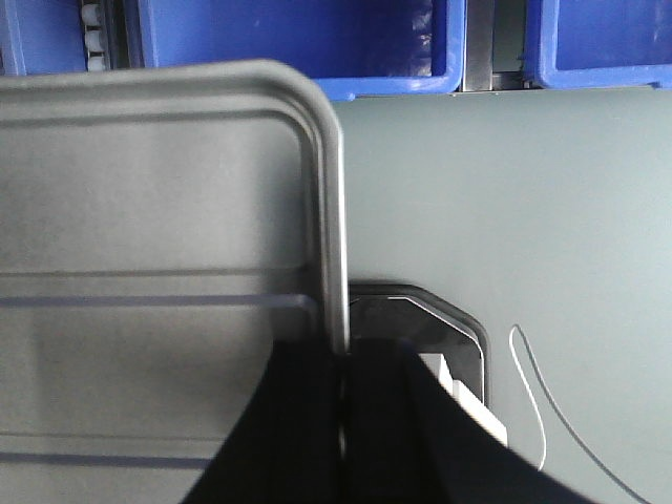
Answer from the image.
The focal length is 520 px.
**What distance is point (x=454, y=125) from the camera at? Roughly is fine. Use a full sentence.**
From the viewpoint of this photo, point (x=454, y=125) is 1.01 m away.

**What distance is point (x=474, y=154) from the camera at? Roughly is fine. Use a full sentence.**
From the viewpoint of this photo, point (x=474, y=154) is 0.93 m away.

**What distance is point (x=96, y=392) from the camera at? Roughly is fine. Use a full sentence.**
From the viewpoint of this photo, point (x=96, y=392) is 0.12 m away.

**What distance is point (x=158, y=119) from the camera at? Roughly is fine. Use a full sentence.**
From the viewpoint of this photo, point (x=158, y=119) is 0.11 m away.

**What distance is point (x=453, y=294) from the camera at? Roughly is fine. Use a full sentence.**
From the viewpoint of this photo, point (x=453, y=294) is 1.01 m away.

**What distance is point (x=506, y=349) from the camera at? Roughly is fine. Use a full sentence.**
From the viewpoint of this photo, point (x=506, y=349) is 0.97 m away.

